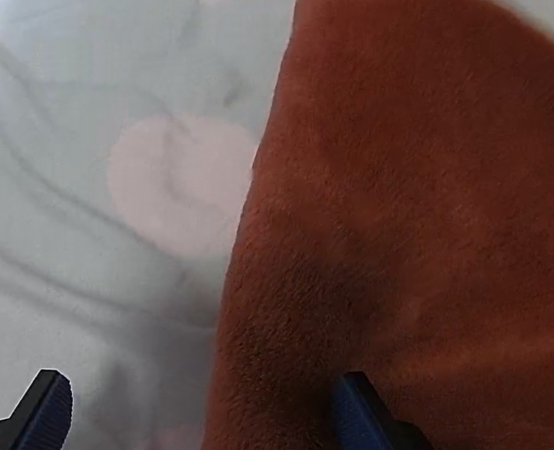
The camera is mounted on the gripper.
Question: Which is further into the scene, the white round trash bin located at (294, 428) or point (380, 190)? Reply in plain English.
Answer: I can't spot any white round trash bin.

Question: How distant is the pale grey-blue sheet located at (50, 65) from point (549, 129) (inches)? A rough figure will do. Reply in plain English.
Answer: About 9 inches, straight-line.

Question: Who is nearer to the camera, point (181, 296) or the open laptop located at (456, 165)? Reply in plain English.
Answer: I can't tell, because I don't see any open laptop.

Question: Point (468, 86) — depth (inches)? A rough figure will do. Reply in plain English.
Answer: 6 inches or so.

